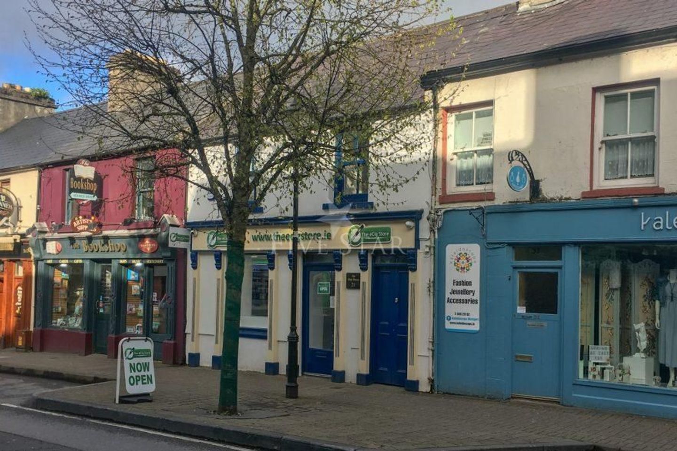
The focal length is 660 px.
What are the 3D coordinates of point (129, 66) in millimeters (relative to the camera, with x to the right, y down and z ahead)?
(-3404, -2585, 10812)

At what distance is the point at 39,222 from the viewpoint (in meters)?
20.5

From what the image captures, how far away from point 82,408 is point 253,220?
229 inches

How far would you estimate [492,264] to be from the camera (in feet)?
38.8

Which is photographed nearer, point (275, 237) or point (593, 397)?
point (593, 397)

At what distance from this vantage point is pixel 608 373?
10773 millimetres

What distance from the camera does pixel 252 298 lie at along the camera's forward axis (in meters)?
15.8

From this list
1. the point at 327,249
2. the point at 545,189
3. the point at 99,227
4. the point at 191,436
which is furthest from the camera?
the point at 99,227

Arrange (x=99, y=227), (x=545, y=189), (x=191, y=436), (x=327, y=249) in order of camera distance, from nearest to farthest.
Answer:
(x=191, y=436) → (x=545, y=189) → (x=327, y=249) → (x=99, y=227)

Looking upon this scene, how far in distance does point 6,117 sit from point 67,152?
7.28 meters

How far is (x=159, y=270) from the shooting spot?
58.2ft

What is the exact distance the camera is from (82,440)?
8930 millimetres

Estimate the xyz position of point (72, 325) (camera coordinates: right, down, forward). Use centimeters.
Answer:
(-799, 301, 1994)

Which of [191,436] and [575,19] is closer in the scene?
[191,436]

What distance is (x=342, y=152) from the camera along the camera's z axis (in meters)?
10.9

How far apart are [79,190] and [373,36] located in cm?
1054

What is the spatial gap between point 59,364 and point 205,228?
17.9ft

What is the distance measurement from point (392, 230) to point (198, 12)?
5425 millimetres

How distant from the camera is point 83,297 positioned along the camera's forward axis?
19.5 m

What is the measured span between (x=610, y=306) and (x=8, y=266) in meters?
18.9

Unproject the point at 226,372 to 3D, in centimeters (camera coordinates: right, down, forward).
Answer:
(-174, 228, 1031)

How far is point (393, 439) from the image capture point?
841 centimetres

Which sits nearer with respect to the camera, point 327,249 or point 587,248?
point 587,248
